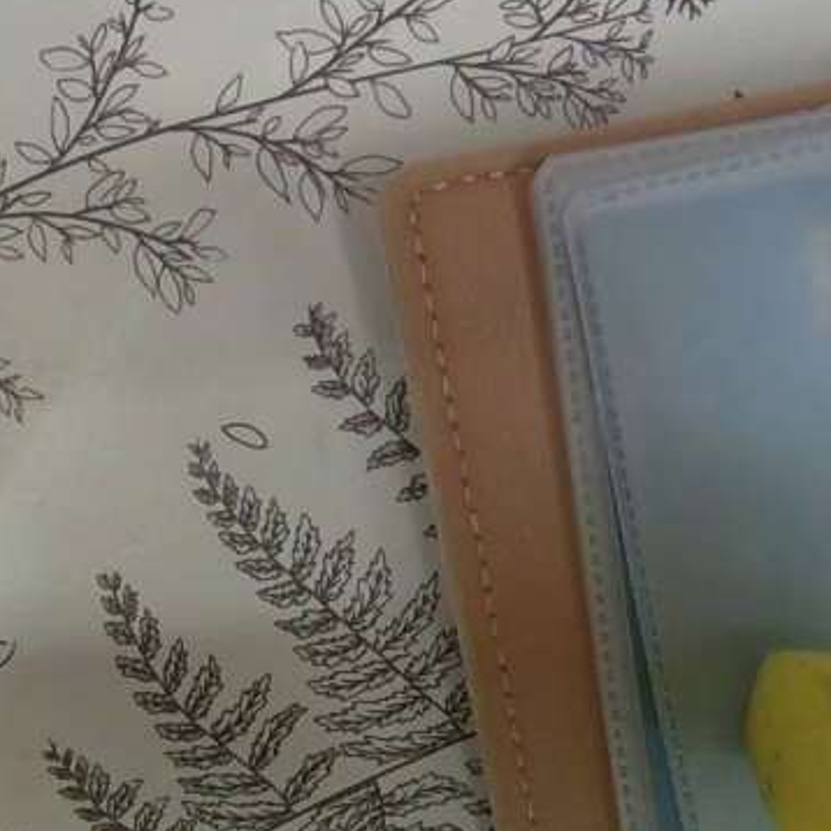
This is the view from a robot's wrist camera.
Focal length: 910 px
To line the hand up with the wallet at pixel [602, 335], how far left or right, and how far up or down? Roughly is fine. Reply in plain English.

Before approaching the wallet at pixel [602, 335], the arm must first move 31 mm right and 36 mm up.

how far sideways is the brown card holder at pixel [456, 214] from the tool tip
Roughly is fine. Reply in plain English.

For the fingers to line up with the brown card holder at pixel [456, 214], the hand should shift 16 mm right.

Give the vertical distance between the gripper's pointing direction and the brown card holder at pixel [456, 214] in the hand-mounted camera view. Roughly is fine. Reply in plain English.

The gripper's vertical error to the brown card holder at pixel [456, 214], expressed in its own frame, is 46 mm up.

